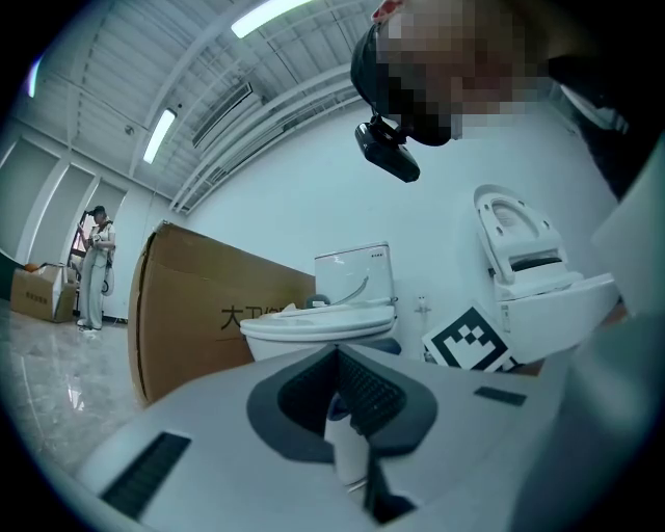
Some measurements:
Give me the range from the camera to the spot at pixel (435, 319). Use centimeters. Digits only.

65.4

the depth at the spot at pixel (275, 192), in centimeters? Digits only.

139.1

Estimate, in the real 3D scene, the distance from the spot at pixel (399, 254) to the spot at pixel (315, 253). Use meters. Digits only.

0.522

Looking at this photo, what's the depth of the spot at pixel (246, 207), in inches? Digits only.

61.5

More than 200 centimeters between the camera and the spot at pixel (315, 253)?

no

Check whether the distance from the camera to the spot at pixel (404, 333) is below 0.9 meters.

yes

